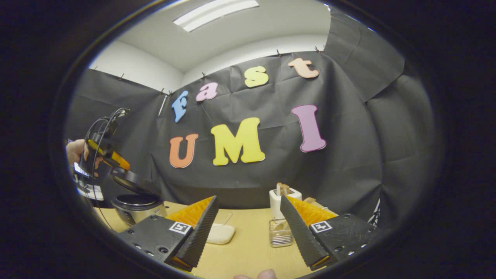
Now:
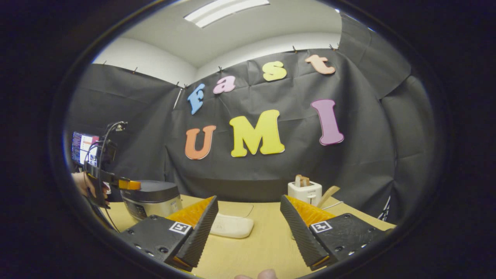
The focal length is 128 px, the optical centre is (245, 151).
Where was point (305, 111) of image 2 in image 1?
[285, 118]
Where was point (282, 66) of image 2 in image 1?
[264, 72]
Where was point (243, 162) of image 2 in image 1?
[225, 170]
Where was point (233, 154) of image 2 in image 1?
[215, 162]
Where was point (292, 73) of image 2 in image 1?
[274, 78]
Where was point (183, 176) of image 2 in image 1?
[169, 184]
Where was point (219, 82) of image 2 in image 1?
[202, 89]
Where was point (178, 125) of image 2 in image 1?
[163, 133]
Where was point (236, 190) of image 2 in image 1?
[220, 198]
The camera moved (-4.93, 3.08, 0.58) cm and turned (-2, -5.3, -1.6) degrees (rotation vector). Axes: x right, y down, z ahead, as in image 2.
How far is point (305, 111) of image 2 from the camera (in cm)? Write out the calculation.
In image 1: (285, 118)
Lens distortion: too large to triangulate
Estimated depth ≈ 71.7 cm
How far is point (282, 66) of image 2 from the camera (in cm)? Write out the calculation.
In image 1: (264, 72)
Lens distortion: too large to triangulate
Estimated depth ≈ 84.1 cm
